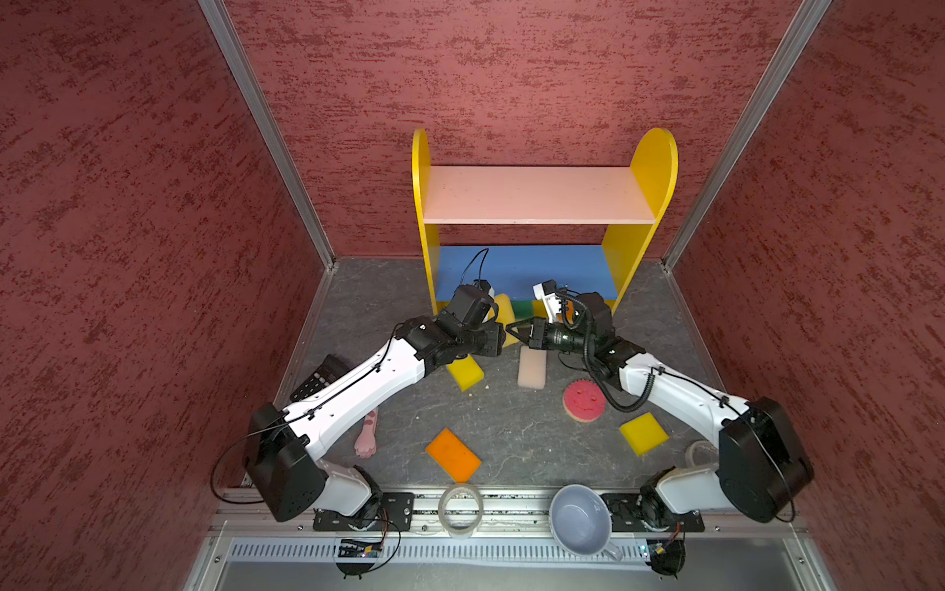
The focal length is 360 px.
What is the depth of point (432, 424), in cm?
87.9
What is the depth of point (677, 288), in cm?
123.5
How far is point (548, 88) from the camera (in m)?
0.84
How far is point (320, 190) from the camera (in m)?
1.07
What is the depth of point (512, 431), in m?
0.87
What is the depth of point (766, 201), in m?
0.86
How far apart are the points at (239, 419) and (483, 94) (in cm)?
94.7
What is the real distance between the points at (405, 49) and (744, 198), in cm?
91.1
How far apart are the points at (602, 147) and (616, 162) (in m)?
0.07
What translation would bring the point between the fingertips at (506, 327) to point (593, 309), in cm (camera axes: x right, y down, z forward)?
14.5, -4.8, -16.0
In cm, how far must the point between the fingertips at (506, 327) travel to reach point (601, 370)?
23.7
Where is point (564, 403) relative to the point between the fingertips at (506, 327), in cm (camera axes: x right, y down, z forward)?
15.4, 20.1, 10.8
